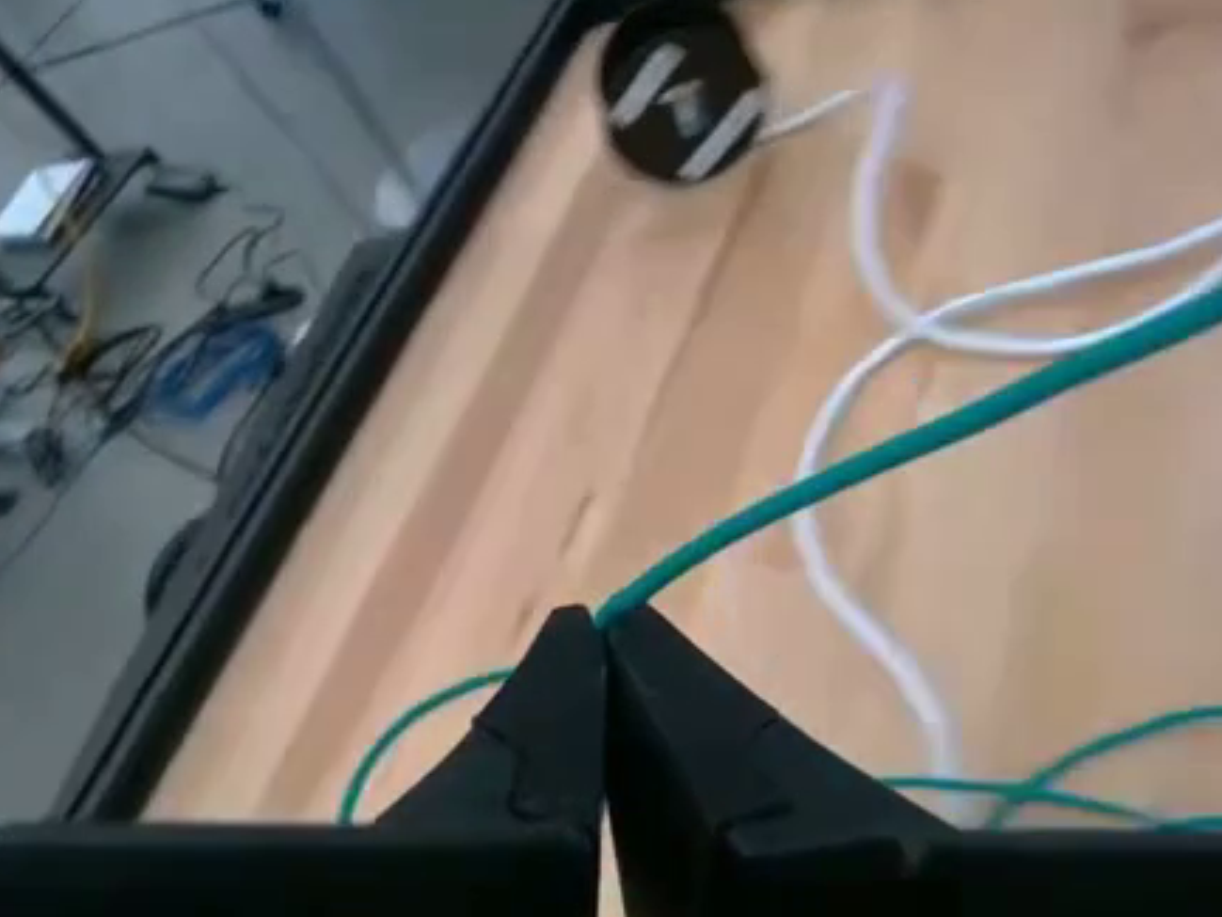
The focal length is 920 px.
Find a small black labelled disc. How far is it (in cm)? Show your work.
Pixel: (684, 94)
Opposite edges: (606, 104), (761, 78)
Span in the image = √((761 − 606)² + (104 − 78)²) = 157 px
Real span ≈ 6.4 cm
Distance from the camera = focal length × real span / span in the image = 920 × 6.4 / 157 = 37.5 cm
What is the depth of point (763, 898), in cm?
5.4
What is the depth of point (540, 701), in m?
0.078
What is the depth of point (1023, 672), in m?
0.232
